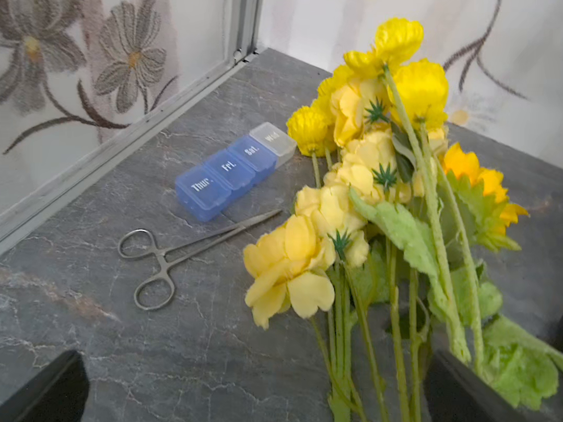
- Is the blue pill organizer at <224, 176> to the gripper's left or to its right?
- Left
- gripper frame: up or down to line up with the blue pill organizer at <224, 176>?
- Down
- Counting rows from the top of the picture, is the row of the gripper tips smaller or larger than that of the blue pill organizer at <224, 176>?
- Larger
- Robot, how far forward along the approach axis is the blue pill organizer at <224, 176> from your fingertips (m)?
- 0.182 m
